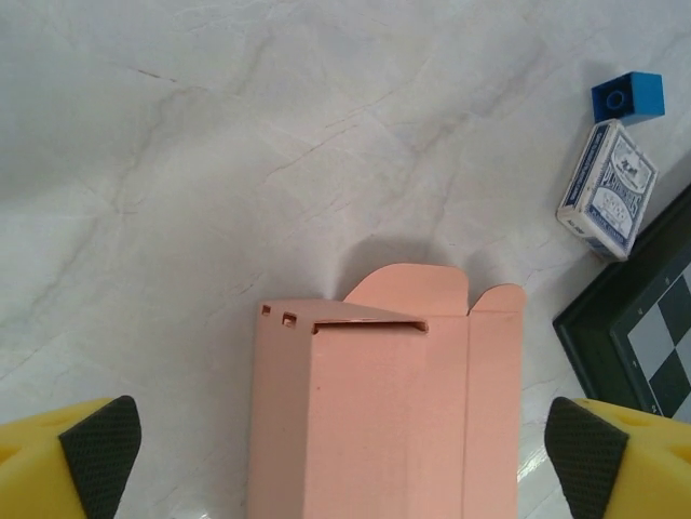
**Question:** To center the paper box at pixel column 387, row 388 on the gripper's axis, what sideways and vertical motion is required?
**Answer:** right by 0.6 in / down by 0.9 in

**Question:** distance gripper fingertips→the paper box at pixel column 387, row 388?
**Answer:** 1.8 in

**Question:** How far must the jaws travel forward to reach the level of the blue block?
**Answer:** 10.7 in

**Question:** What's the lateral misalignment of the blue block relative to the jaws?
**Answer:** right by 8.7 in

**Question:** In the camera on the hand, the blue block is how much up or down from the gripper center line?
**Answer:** up by 1.7 in

